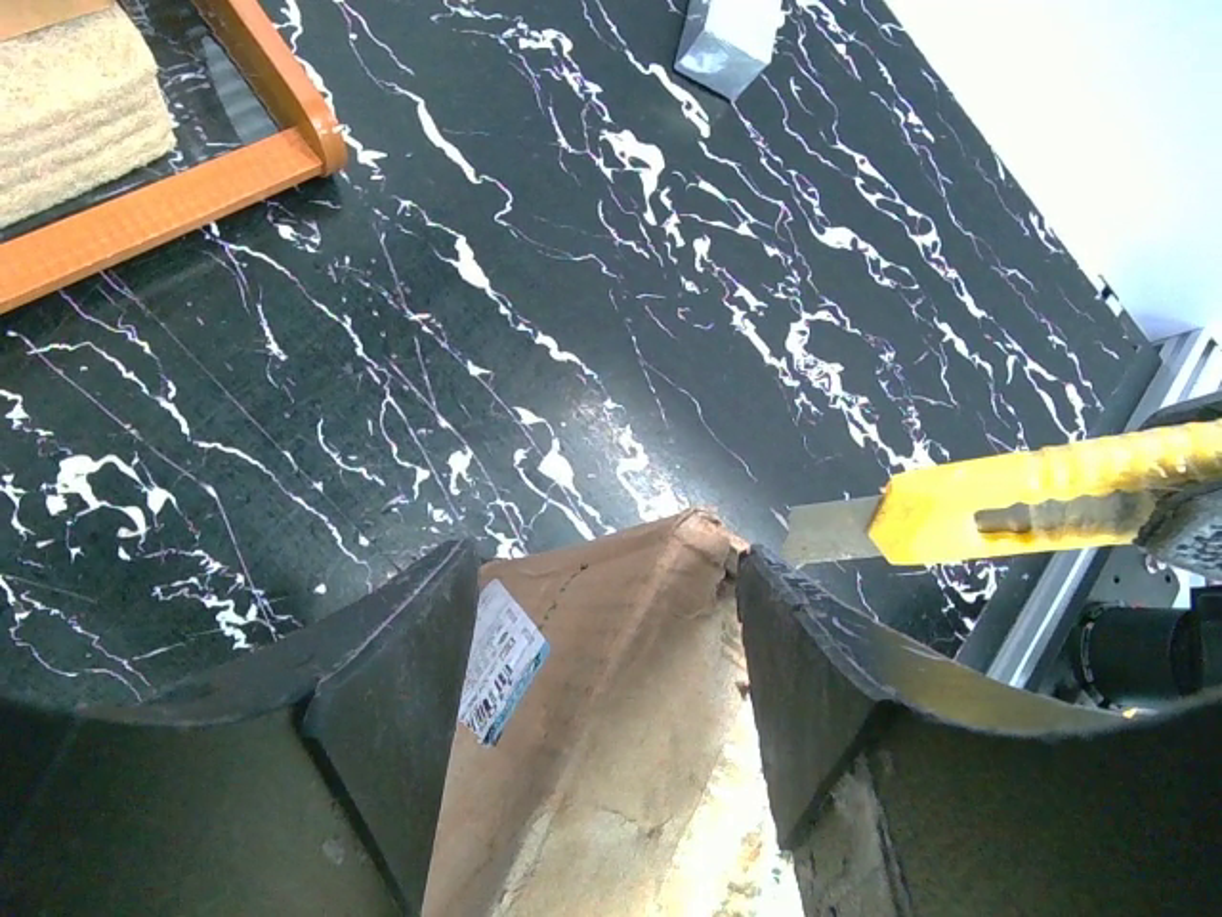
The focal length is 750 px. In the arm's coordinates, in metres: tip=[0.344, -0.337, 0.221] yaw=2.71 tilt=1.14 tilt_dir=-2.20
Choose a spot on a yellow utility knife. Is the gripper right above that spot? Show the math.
Yellow utility knife: at (1043, 499)
Where the gripper would land: (557, 573)
Offset right in the image ≈ 0.053 m
Offset up in the image ≈ 0.008 m
Image right, in the arm's axes = (cos(yaw), sin(yaw)) = (cos(2.71), sin(2.71)) = (-0.908, 0.418)
Image up, in the arm's axes = (-sin(yaw), cos(yaw)) = (-0.418, -0.908)
Move = offset right × image right + offset up × image up = 0.053 × (-0.908, 0.418) + 0.008 × (-0.418, -0.908) = (-0.051, 0.015) m
Target = tip + move = (0.344, -0.337) + (-0.051, 0.015) = (0.293, -0.322) m
Distance to move = √((-0.051)² + 0.015²) = 0.053 m
Lined up (within 0.02 m)? 0.053 ≥ 0.02, so no
